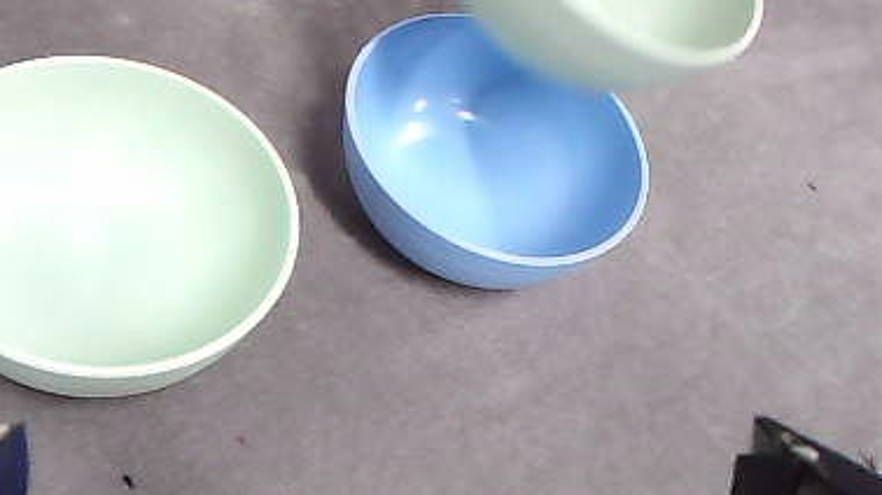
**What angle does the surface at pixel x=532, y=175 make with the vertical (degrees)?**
approximately 56°

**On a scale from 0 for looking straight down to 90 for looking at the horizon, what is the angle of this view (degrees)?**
approximately 41°

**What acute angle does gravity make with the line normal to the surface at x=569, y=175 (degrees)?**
approximately 53°

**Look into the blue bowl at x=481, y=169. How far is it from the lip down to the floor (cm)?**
approximately 5.1 cm

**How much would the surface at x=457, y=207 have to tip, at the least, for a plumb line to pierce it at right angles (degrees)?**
approximately 2°

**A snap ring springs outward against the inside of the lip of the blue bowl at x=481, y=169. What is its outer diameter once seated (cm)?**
approximately 12.6 cm

